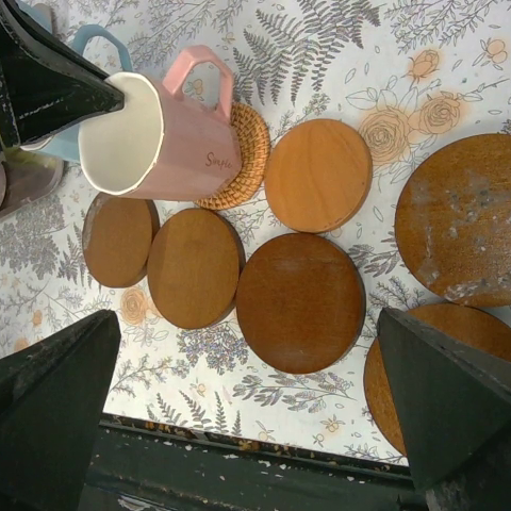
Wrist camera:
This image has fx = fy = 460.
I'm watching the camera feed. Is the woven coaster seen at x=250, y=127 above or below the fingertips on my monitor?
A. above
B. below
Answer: A. above
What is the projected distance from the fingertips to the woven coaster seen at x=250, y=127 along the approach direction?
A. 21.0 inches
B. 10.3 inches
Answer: B. 10.3 inches
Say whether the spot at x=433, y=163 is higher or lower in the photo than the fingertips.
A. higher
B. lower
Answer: A. higher
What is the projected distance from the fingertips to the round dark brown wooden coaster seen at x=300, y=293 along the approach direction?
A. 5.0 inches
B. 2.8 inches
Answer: A. 5.0 inches
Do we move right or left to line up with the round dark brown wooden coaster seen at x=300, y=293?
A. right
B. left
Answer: A. right
